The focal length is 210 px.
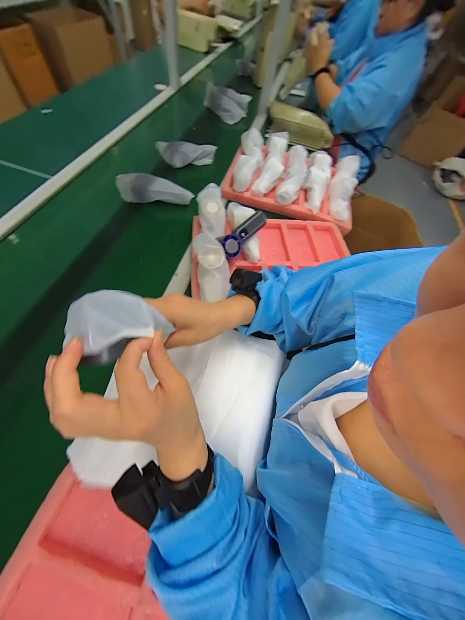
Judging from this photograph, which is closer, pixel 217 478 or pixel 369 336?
pixel 369 336

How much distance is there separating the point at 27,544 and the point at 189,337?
0.316 m

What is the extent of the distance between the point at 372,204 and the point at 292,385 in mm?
1216

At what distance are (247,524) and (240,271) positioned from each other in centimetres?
32.3

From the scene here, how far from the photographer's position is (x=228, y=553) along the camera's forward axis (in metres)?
0.210

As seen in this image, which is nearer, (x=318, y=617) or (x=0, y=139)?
(x=318, y=617)

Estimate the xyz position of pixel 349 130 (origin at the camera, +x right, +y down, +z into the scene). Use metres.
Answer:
(0.538, -0.826, 0.963)

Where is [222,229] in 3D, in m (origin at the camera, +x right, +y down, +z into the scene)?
(-0.025, -0.202, 0.525)

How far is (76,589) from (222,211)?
26.06 inches

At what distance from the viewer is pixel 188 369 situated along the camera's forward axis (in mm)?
374

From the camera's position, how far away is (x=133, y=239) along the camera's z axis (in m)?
0.601

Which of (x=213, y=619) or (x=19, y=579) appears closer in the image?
(x=213, y=619)

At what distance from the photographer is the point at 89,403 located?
0.506ft

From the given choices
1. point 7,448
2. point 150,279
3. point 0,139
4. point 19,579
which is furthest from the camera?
point 0,139

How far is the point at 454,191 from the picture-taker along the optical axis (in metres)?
1.894

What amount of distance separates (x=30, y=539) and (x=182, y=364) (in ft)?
0.890

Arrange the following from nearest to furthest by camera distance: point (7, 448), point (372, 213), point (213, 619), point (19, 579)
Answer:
point (213, 619)
point (19, 579)
point (7, 448)
point (372, 213)

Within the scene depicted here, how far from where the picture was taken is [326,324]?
298 mm

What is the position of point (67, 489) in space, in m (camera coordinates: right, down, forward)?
(-0.231, 0.250, 0.293)

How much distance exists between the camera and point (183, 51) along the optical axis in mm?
1199

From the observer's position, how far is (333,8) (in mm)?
1595

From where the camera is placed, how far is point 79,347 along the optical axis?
16.1 cm

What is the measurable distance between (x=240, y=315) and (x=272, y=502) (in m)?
0.227
